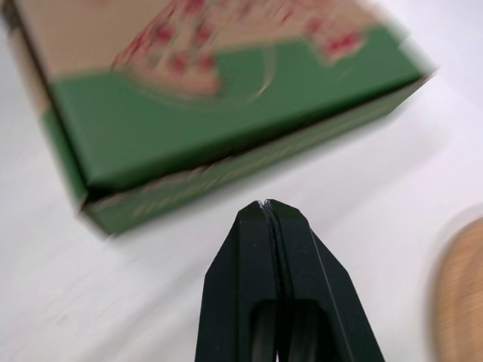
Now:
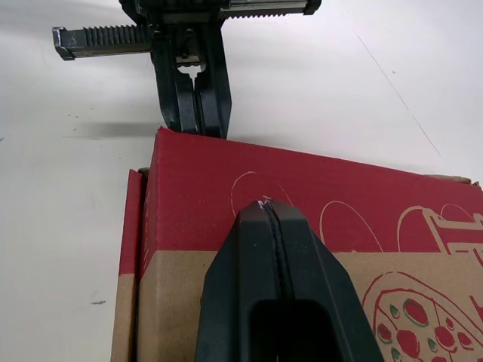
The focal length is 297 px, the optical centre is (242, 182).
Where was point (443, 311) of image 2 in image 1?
out of view
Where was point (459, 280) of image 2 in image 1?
out of view
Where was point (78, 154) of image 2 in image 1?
out of view
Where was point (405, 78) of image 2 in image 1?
out of view
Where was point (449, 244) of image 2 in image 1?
out of view
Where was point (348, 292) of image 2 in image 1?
on the gripper
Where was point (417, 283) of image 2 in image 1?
out of view
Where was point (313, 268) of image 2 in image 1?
on the gripper
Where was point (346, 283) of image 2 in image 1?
on the gripper
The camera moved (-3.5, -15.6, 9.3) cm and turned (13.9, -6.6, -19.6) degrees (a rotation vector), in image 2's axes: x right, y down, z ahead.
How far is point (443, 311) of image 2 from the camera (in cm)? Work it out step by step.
Same point in image 1: out of view, so can't triangulate
Estimated depth ≈ 12.2 cm
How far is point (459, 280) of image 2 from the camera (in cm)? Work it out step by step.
Same point in image 1: out of view, so can't triangulate
Estimated depth ≈ 13.6 cm
